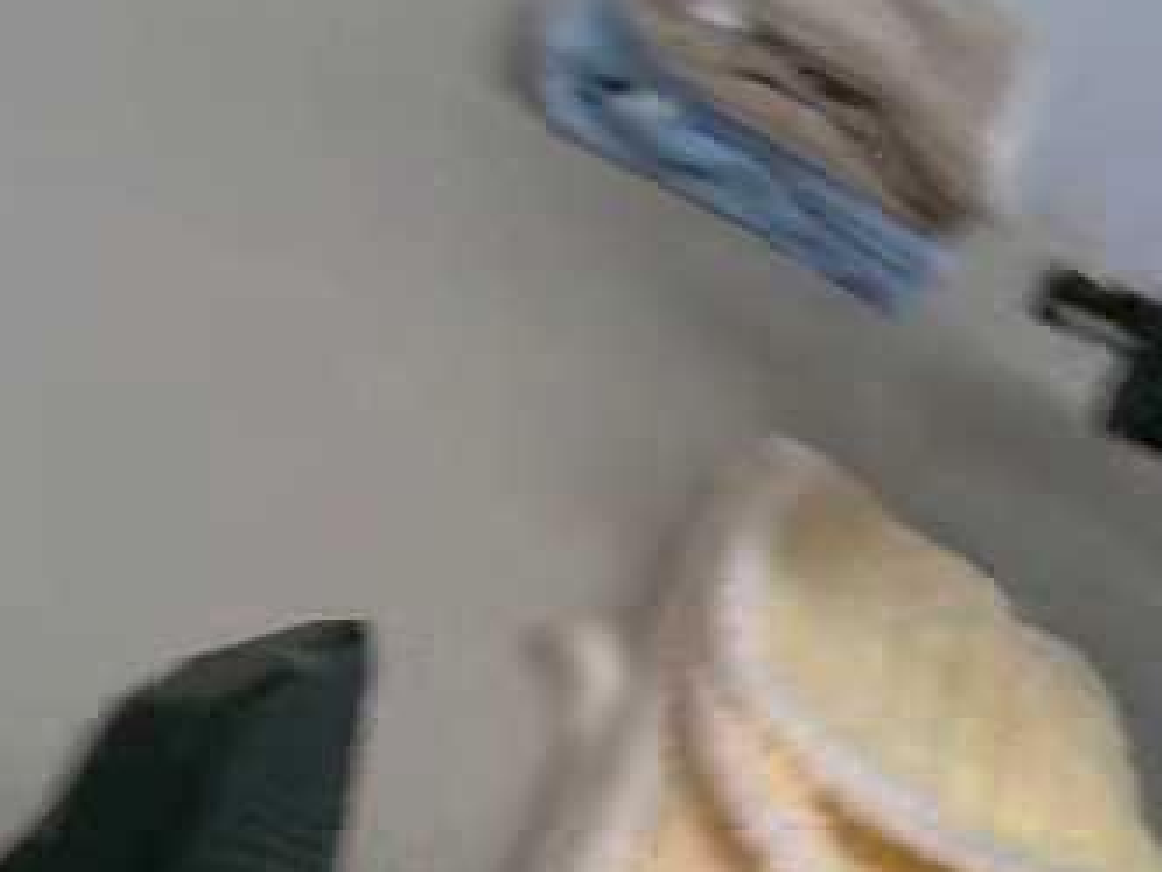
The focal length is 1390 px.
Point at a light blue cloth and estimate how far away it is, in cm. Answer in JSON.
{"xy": [607, 96], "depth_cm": 47.6}
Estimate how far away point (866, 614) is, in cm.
29.6
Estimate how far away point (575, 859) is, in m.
0.236
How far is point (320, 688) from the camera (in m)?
0.092
